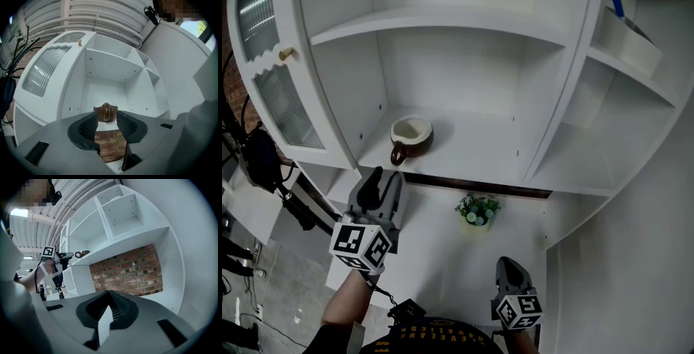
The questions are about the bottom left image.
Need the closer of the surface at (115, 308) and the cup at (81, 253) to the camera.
The surface at (115, 308) is closer to the camera.
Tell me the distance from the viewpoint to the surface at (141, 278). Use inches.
The depth is 18.0 in.
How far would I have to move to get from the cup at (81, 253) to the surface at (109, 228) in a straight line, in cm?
26.3 cm
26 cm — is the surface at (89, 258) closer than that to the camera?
No
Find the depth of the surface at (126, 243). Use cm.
Maybe 25.4 cm.
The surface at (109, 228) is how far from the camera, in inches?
9.1 in from the camera.
